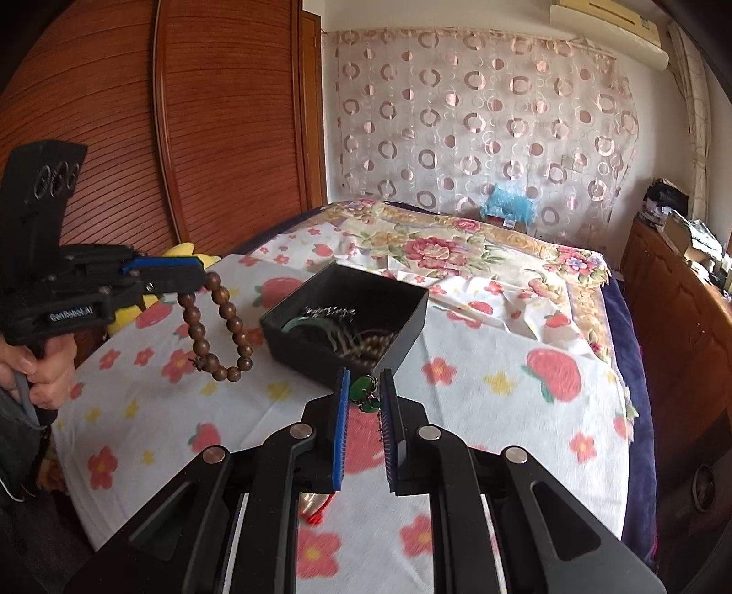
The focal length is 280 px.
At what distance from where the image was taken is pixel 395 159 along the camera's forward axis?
1.927m

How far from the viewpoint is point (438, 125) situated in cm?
163.0

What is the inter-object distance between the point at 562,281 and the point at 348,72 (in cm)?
207.2

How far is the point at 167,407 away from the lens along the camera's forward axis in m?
0.236

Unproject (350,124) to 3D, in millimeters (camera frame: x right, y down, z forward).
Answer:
(-112, -1460, 1898)

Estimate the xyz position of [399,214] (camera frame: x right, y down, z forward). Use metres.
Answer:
(0.175, -0.480, 1.378)

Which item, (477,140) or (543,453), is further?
(477,140)

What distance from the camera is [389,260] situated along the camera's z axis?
3.269ft

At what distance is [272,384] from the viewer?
269 millimetres

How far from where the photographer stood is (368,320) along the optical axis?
329mm

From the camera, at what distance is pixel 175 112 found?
60.0cm

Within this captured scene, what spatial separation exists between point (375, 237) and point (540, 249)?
76.3 cm

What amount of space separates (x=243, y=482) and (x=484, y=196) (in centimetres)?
213.5

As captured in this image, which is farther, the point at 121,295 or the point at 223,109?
the point at 223,109

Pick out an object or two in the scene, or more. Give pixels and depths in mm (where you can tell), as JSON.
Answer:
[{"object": "wooden bead bracelet", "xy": [215, 329]}, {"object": "strawberry-print cloth", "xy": [481, 398], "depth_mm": 247}, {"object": "black box", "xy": [348, 320], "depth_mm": 325}, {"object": "green pendant", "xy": [365, 395], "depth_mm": 120}]

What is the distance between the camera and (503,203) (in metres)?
1.709

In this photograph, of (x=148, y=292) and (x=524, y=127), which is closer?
(x=148, y=292)

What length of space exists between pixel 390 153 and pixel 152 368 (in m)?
2.117
